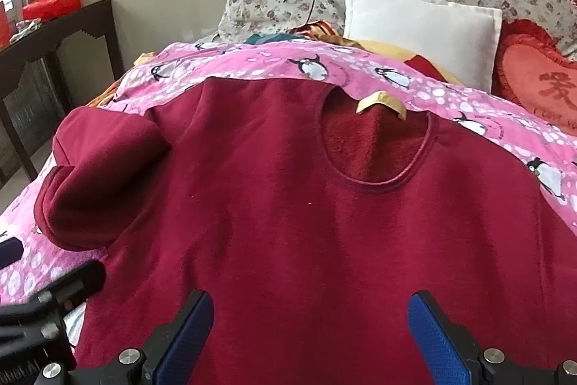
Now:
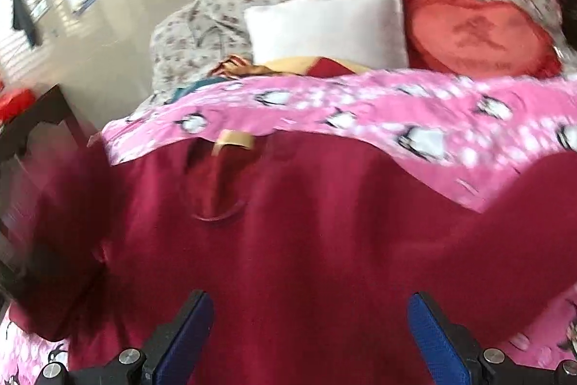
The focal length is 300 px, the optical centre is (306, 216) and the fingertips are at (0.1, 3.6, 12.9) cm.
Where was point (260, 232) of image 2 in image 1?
[424, 213]
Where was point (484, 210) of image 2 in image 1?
out of view
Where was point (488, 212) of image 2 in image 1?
out of view
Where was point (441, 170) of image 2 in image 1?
[561, 208]
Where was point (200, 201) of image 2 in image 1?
[345, 156]
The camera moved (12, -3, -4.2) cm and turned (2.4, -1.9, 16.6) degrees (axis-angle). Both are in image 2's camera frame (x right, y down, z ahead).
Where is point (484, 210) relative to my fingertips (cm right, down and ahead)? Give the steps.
Match in image 1: out of view, so can't triangulate
Estimated depth ~ 15.5 cm
Right of the camera ~ 10.6 cm
Down from the camera ~ -0.4 cm
From the fingertips = (right, down, depth) - fingertips = (10.6, -0.4, 15.5) - (0.1, 3.6, 12.9) = (10.5, -4.0, 2.6) cm
Between the fingers? no
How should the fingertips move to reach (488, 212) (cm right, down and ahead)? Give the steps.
Match in image 1: out of view, so can't triangulate
Estimated depth ~ 15.0 cm
Right of the camera ~ 10.5 cm
Down from the camera ~ -0.2 cm
From the fingertips = (right, down, depth) - fingertips = (10.5, -0.2, 15.0) - (0.1, 3.6, 12.9) = (10.4, -3.8, 2.1) cm
Between the fingers? no
